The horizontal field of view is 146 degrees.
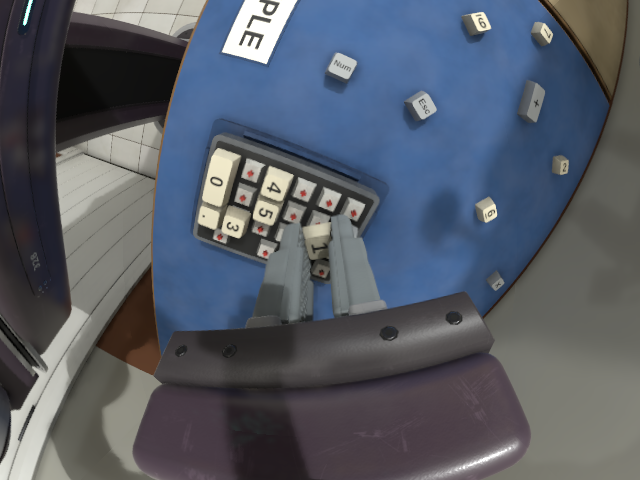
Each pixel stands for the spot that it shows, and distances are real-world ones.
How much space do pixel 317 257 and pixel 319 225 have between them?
19 millimetres

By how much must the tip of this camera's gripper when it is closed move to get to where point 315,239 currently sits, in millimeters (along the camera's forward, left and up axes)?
(-12, 3, 0)

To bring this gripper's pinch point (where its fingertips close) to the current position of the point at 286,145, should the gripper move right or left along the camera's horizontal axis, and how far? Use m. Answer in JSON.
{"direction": "left", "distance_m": 0.023}

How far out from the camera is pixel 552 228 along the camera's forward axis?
216 mm

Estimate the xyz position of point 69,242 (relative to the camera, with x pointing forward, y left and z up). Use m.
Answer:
(0.492, 0.762, -0.008)

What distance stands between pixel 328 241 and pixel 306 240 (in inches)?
0.49

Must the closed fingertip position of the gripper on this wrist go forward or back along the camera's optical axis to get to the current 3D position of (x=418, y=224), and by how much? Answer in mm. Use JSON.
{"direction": "forward", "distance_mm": 57}

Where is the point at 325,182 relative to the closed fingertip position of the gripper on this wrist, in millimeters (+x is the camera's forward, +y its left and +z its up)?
(17, -4, 39)

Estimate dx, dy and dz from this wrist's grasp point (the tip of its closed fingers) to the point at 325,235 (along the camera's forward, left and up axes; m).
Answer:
(-0.014, -0.003, 0.002)

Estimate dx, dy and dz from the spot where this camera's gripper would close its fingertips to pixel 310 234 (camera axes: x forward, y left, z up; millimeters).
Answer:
(-11, 5, 3)

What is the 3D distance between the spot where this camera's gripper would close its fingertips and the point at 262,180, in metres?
0.060

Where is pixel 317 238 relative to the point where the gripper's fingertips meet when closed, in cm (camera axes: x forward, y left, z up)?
(-1.3, 0.1, 0.0)

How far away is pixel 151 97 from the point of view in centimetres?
44.7

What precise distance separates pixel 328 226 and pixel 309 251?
0.018m

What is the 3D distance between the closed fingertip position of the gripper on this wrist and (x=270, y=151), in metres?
0.069

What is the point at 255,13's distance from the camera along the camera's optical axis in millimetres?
121

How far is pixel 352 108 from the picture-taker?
0.531ft

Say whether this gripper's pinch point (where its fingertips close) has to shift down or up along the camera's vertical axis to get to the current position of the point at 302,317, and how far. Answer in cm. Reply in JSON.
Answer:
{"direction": "down", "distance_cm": 3.4}

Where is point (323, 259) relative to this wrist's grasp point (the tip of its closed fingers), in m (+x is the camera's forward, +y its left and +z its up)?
(0.051, -0.003, -0.016)

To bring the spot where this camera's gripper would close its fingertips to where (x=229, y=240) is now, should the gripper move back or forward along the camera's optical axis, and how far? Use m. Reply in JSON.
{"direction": "forward", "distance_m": 0.041}
